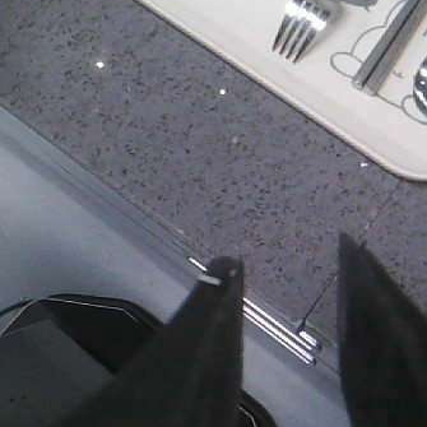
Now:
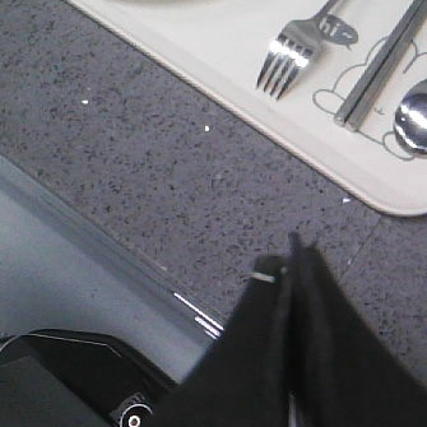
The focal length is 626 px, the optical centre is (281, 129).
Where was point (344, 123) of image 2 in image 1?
[362, 86]
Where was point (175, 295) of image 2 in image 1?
[190, 260]
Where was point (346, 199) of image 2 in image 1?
[364, 163]
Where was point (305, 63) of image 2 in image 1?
[322, 25]
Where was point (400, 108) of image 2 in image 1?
[420, 72]
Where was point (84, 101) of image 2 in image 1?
[99, 64]
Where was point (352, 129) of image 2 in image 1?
[370, 92]
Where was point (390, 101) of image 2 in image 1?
[410, 64]
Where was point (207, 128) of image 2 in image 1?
[222, 91]
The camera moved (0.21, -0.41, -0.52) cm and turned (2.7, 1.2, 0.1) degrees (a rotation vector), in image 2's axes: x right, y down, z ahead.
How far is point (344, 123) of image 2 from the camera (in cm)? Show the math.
In image 1: (362, 86)
Lens distortion: small
Without the rotation = (362, 86) rotated by (-2.7, -1.2, -0.1) degrees = (348, 116)
Shift in y = 116 - 123 = -7 px, too small to triangulate
Depth: about 35.3 cm
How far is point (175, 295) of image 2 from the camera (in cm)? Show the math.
In image 1: (190, 260)
Lens distortion: small
Without the rotation = (190, 260) rotated by (-2.7, -1.2, -0.1) degrees = (176, 292)
Shift in y = 292 - 295 = -3 px, too small to triangulate
Depth: about 31.8 cm
